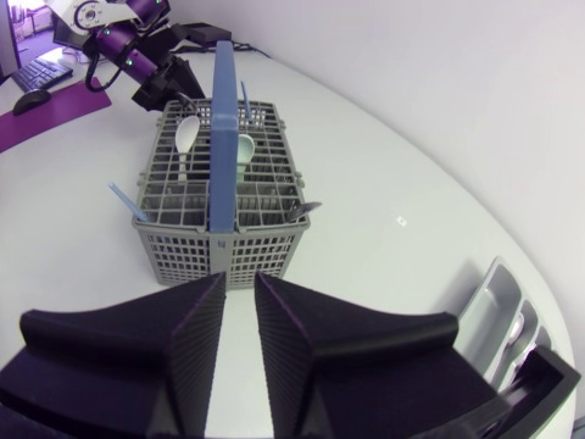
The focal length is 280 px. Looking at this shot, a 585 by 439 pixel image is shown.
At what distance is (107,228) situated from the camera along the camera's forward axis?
0.31m

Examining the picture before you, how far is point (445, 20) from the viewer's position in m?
0.42

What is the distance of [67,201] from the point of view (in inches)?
12.52

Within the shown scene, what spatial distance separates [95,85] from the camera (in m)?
0.55

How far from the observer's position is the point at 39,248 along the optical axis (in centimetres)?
26.0

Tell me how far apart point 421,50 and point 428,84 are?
3.21 inches

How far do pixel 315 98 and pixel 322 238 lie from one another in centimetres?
44.8

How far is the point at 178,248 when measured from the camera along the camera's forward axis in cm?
22.6

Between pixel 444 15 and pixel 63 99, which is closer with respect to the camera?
pixel 444 15

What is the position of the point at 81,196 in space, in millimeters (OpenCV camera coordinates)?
(-318, -32, 331)

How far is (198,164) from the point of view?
25.8 cm

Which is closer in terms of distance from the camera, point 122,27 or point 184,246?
point 184,246

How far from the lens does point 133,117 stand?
0.48 metres

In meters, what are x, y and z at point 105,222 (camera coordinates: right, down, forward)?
(-0.253, 0.007, 0.317)

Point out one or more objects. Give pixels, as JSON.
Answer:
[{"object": "blue handle", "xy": [222, 134]}]

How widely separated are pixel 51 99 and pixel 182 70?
19.37 inches

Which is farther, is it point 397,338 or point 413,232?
point 413,232

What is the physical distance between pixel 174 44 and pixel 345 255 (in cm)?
36.6
